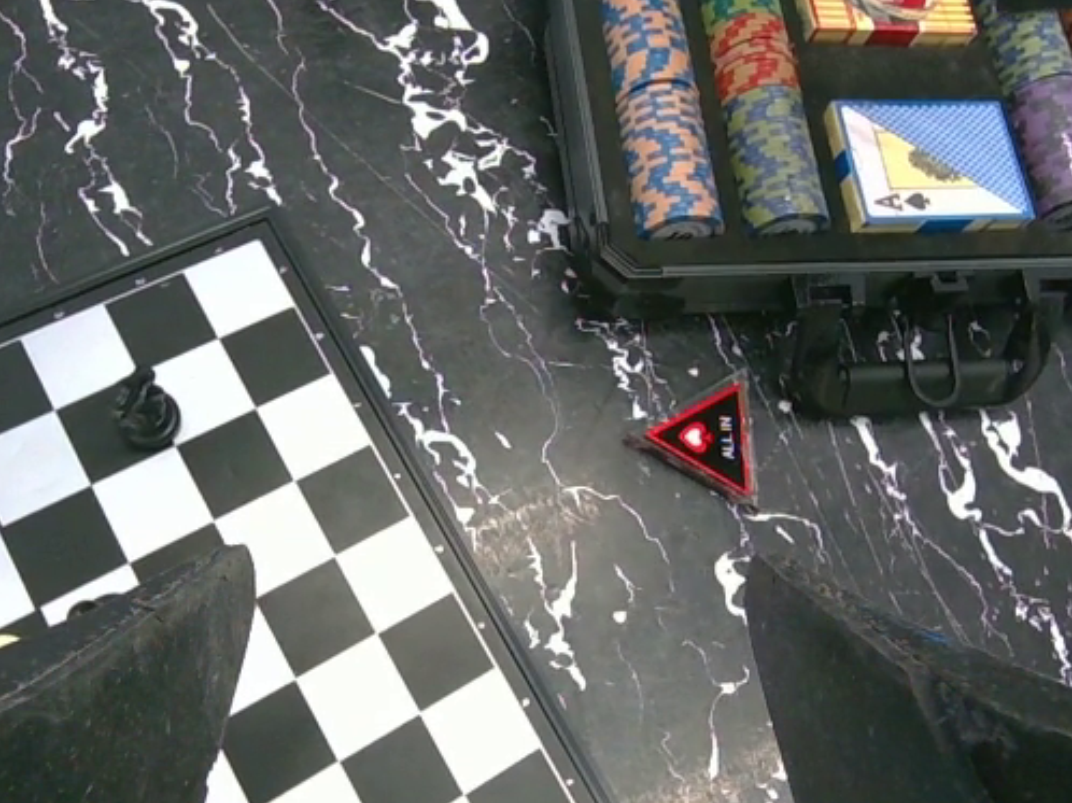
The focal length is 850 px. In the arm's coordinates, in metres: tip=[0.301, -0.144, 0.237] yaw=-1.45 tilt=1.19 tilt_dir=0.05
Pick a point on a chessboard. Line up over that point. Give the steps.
Chessboard: pixel (403, 799)
Where the gripper would land: (417, 661)
Gap right in the picture ≈ -0.003 m
Gap up in the picture ≈ -0.052 m
Picture right, in the arm's axes = (cos(yaw), sin(yaw)) = (cos(-1.45), sin(-1.45)) = (0.121, -0.993)
Picture up, in the arm's axes = (-sin(yaw), cos(yaw)) = (0.993, 0.121)
Move = gap right × picture right + gap up × picture up = -0.003 × (0.121, -0.993) + (-0.052) × (0.993, 0.121) = (-0.052, -0.003) m
New position = tip + move = (0.301, -0.144) + (-0.052, -0.003) = (0.249, -0.147) m
Length of the move = √((-0.052)² + (-0.003)²) = 0.052 m
Lined up to begin with (within 0.02 m)? 0.052 ≥ 0.02, so no
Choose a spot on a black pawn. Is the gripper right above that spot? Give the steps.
Black pawn: pixel (145, 407)
Where the gripper would land: (417, 661)
Gap right in the picture ≈ -0.110 m
Gap up in the picture ≈ 0.092 m
Picture right, in the arm's axes = (cos(yaw), sin(yaw)) = (cos(-1.45), sin(-1.45)) = (0.121, -0.993)
Picture up, in the arm's axes = (-sin(yaw), cos(yaw)) = (0.993, 0.121)
Move = gap right × picture right + gap up × picture up = -0.110 × (0.121, -0.993) + 0.092 × (0.993, 0.121) = (0.078, 0.120) m
New position = tip + move = (0.301, -0.144) + (0.078, 0.120) = (0.379, -0.024) m
Length of the move = √(0.078² + 0.120²) = 0.143 m
Lined up (within 0.02 m)? 0.143 ≥ 0.02, so no
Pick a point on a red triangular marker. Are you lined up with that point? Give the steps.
Red triangular marker: pixel (704, 440)
Where the gripper would land: (417, 661)
Gap right in the picture ≈ 0.133 m
Gap up in the picture ≈ 0.105 m
Picture right, in the arm's axes = (cos(yaw), sin(yaw)) = (cos(-1.45), sin(-1.45)) = (0.121, -0.993)
Picture up, in the arm's axes = (-sin(yaw), cos(yaw)) = (0.993, 0.121)
Move = gap right × picture right + gap up × picture up = 0.133 × (0.121, -0.993) + 0.105 × (0.993, 0.121) = (0.120, -0.119) m
New position = tip + move = (0.301, -0.144) + (0.120, -0.119) = (0.421, -0.263) m
Length of the move = √(0.120² + (-0.119)²) = 0.169 m
Lined up (within 0.02 m)? 0.169 ≥ 0.02, so no
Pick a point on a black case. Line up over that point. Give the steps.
Black case: pixel (829, 278)
Where the gripper would land: (417, 661)
Gap right in the picture ≈ 0.178 m
Gap up in the picture ≈ 0.169 m
Picture right, in the arm's axes = (cos(yaw), sin(yaw)) = (cos(-1.45), sin(-1.45)) = (0.121, -0.993)
Picture up, in the arm's axes = (-sin(yaw), cos(yaw)) = (0.993, 0.121)
Move = gap right × picture right + gap up × picture up = 0.178 × (0.121, -0.993) + 0.169 × (0.993, 0.121) = (0.189, -0.156) m
New position = tip + move = (0.301, -0.144) + (0.189, -0.156) = (0.490, -0.300) m
Length of the move = √(0.189² + (-0.156)²) = 0.245 m
Lined up to begin with (within 0.02 m)? 0.245 ≥ 0.02, so no
